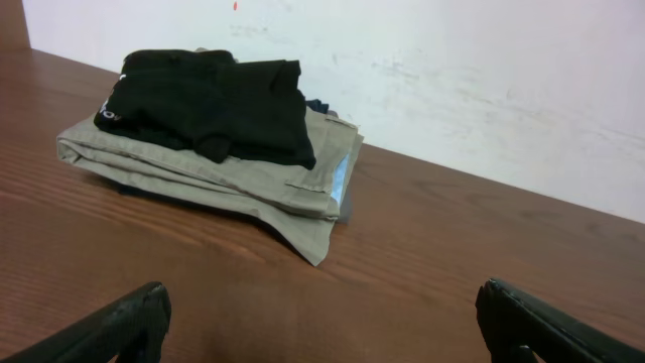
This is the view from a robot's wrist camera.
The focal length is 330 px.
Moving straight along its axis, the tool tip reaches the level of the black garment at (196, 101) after 0.25 m.
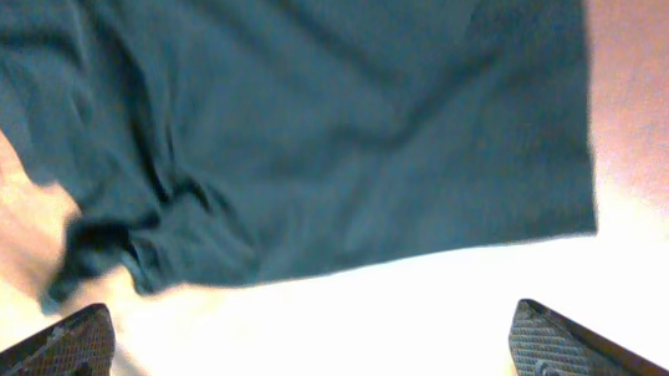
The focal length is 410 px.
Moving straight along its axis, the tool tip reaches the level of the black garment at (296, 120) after 0.23 m.
